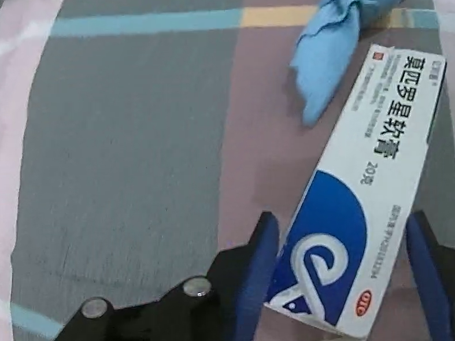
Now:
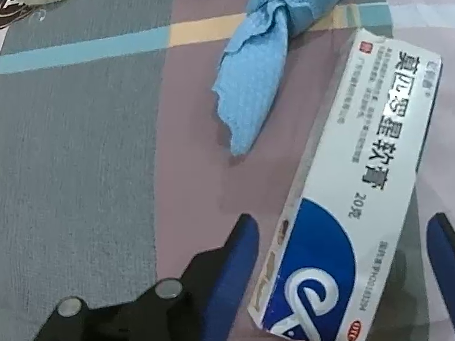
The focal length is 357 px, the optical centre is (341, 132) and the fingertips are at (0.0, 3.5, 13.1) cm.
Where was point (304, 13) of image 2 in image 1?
[372, 10]
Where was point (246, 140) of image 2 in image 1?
[315, 112]
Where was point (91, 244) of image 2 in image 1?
[149, 202]
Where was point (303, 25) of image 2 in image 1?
[370, 20]
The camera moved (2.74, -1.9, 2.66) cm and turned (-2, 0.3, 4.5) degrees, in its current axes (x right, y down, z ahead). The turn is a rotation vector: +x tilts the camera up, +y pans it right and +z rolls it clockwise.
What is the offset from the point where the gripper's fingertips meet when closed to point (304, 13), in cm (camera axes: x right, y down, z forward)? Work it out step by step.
Same point in image 1: (372, 10)
Lens distortion: small
With the camera's turn undone = (372, 10) rotated by (2, -0.3, -4.5) degrees = (360, -6)
Disparity in x = 360 − 304 = 56 px
Pixels from centre = 360 − 341 = 19 px
Depth = (focal length × move right − pixels from centre × move ahead) ÷ disparity = (357 × 2.74 − 19 × 2.66) ÷ 56 = (978.18 − 50.54) ÷ 56 = 927.64 ÷ 56 = 16.6 cm
Right of the camera ≈ -1.8 cm
Down from the camera ≈ -5.8 cm
From the fingertips = (right, down, depth) − fingertips = (-1.8, -5.8, 16.6) − (0.0, 3.5, 13.1) = (-1.8, -9.3, 3.5) cm
Would closing now pinch that exact spot? no
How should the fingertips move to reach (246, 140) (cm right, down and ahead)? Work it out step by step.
Same point in image 1: (315, 112)
Lens distortion: small
With the camera's turn undone = (315, 112) rotated by (2, -0.3, -4.5) degrees = (311, 102)
Disparity in x = 311 − 246 = 65 px
Pixels from centre = 311 − 341 = -30 px
Depth = (focal length × move right − pixels from centre × move ahead) ÷ disparity = (357 × 2.74 − (-30) × 2.66) ÷ 65 = (978.18 − (-79.8)) ÷ 65 = 1057.98 ÷ 65 = 16.3 cm
Right of the camera ≈ -4.5 cm
Down from the camera ≈ 0.4 cm
From the fingertips = (right, down, depth) − fingertips = (-4.5, 0.4, 16.3) − (0.0, 3.5, 13.1) = (-4.5, -3.1, 3.2) cm
Would closing now pinch that exact spot? no
